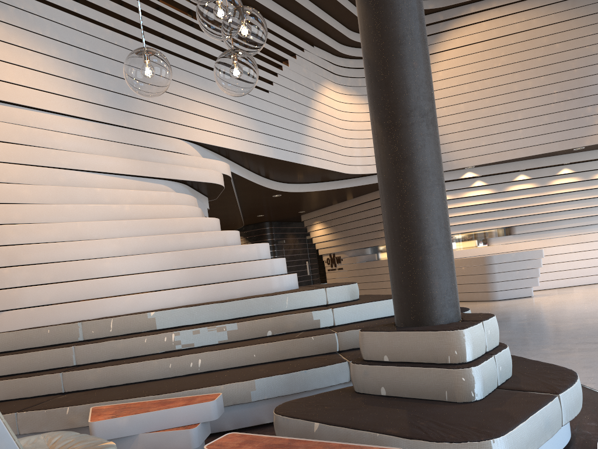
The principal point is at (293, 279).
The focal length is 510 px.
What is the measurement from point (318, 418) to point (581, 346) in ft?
12.0

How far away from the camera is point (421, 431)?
7.27 feet

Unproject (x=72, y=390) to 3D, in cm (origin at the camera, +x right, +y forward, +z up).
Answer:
(-173, 404, -87)

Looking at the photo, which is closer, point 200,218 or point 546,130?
point 200,218

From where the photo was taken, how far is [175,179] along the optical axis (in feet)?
20.0

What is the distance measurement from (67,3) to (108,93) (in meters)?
0.89

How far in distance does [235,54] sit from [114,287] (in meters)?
3.23

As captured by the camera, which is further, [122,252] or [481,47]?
[481,47]

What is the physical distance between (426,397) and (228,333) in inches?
85.6

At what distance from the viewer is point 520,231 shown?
11085 millimetres

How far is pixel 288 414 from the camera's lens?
2.75 metres

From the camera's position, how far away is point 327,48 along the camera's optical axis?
32.3 ft

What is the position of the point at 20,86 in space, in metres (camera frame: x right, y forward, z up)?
(-2.44, 4.61, 1.73)

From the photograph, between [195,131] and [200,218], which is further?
[195,131]

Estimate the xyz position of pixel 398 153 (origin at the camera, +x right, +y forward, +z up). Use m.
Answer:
(0.58, 2.85, 0.70)

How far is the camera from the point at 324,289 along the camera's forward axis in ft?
16.2

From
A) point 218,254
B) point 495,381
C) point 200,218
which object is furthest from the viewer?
point 200,218

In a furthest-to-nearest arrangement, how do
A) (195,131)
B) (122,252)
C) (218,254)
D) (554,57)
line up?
(554,57)
(195,131)
(218,254)
(122,252)

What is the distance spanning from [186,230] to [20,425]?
8.12ft

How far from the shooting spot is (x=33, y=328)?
430 centimetres

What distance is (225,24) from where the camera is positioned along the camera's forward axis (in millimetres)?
1755

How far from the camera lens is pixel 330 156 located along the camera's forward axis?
972 centimetres

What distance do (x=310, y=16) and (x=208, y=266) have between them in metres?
5.97
